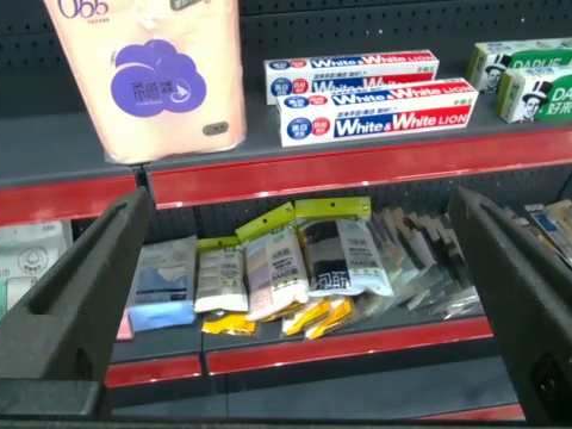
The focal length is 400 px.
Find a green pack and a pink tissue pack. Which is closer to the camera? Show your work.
Green pack: at (569, 93), depth ≈ 42.6 cm
Pink tissue pack: at (150, 48), depth ≈ 33.9 cm
Compare the depths: 33.9 < 42.6
Closer: pink tissue pack
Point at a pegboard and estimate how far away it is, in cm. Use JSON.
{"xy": [523, 186], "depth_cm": 91.2}
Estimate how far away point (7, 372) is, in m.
0.065
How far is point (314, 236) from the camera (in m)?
0.743
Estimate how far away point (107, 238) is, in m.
0.099
